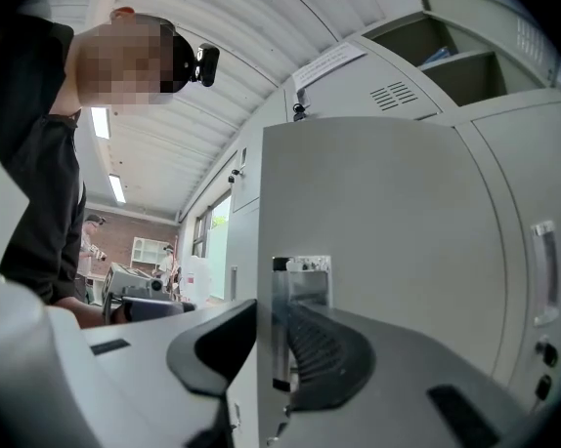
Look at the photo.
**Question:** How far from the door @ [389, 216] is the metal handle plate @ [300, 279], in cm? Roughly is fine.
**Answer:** 9 cm

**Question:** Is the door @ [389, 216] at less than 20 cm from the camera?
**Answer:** yep

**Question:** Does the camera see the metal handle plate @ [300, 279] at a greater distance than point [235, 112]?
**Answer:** nope

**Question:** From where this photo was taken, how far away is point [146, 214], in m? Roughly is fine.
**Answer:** 3.13 m

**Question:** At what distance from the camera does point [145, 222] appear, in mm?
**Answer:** 3222 mm

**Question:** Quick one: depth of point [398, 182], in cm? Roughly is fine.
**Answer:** 11 cm

